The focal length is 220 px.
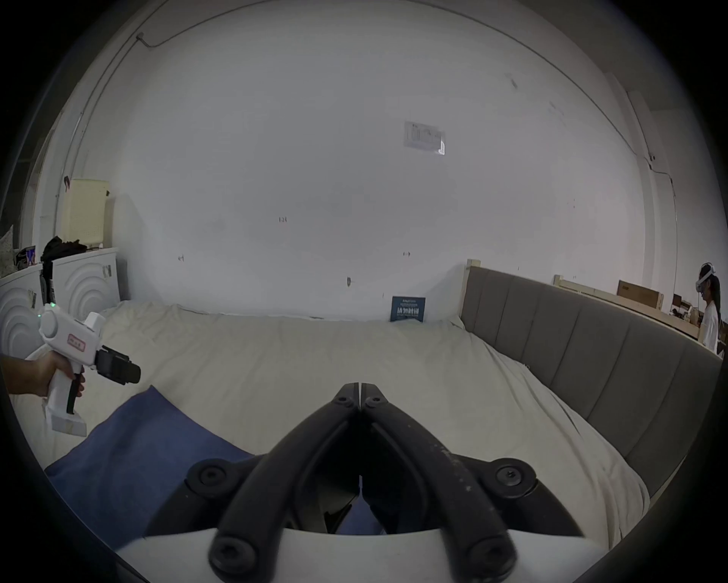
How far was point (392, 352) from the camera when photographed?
711 mm

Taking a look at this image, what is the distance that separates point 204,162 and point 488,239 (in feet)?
5.39

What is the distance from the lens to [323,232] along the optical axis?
3.230 ft

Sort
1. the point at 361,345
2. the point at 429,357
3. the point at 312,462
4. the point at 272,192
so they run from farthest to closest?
1. the point at 272,192
2. the point at 361,345
3. the point at 429,357
4. the point at 312,462

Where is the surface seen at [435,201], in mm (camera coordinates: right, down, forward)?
(360, -457, 992)

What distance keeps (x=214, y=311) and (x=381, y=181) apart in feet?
3.67

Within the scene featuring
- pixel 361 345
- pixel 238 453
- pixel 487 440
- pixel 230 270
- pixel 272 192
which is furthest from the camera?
pixel 230 270

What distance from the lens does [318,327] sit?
2.902 ft

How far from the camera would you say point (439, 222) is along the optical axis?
1.02 meters

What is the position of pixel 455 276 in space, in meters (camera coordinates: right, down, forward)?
(0.490, -0.084, 1.084)

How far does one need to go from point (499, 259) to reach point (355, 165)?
3.098 ft

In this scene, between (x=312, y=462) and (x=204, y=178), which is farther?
(x=204, y=178)

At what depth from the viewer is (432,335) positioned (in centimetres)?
86.3

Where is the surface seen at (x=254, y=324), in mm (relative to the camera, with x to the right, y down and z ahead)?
(-470, 140, 845)

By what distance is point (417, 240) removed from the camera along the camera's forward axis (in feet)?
3.37

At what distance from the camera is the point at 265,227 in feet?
3.12

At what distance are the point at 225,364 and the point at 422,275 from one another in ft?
3.07

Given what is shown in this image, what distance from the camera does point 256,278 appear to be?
3.279 feet

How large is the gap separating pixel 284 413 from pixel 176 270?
1.15 metres

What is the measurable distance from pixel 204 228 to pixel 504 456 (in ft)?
4.76

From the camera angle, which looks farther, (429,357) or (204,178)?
(204,178)

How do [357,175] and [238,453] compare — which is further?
[357,175]

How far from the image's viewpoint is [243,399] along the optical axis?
1.319 ft
